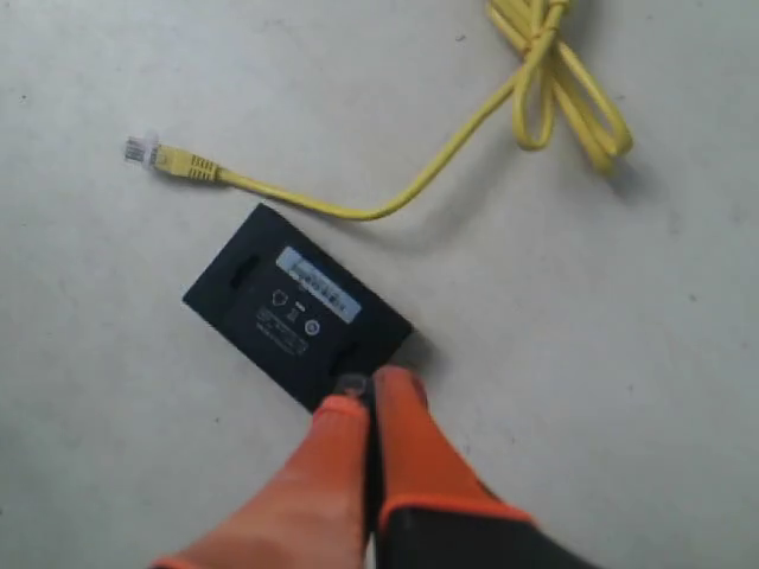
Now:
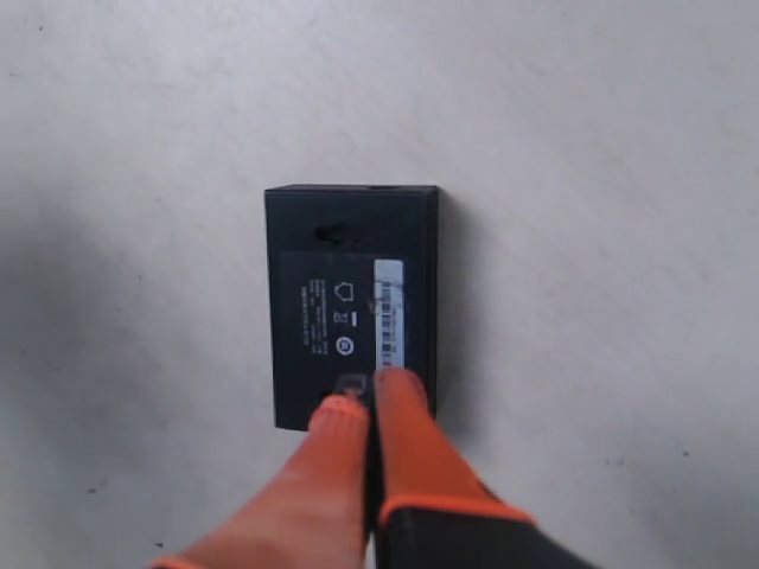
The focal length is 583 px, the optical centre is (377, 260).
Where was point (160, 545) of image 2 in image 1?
out of view
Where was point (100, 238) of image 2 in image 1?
[55, 275]
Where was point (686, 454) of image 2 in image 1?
[527, 448]
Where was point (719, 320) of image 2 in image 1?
[544, 344]
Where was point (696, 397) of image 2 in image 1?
[532, 402]
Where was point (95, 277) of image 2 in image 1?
[43, 310]
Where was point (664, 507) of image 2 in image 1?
[514, 494]
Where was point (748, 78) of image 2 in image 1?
[554, 184]
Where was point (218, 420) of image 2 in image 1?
[144, 442]
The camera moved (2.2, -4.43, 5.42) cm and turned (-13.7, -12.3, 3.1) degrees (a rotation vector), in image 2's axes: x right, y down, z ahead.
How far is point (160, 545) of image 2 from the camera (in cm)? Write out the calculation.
In image 1: out of view, so can't triangulate
Depth by eye ≈ 25.0 cm
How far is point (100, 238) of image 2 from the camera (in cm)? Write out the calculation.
In image 1: (55, 275)
Lens distortion: small
Corrected for the turn = (55, 275) rotated by (13.7, 12.3, -3.1) degrees = (197, 151)
Parallax in x = 197 − 100 = 97 px
Pixels from centre = 197 − 377 = -180 px
Depth = (focal length × move right − pixels from centre × move ahead) ÷ parallax = (583 × 2.2 − (-180) × 5.42) ÷ 97 = (1282.6 − (-975.6)) ÷ 97 = 2258.2 ÷ 97 = 23.3 cm
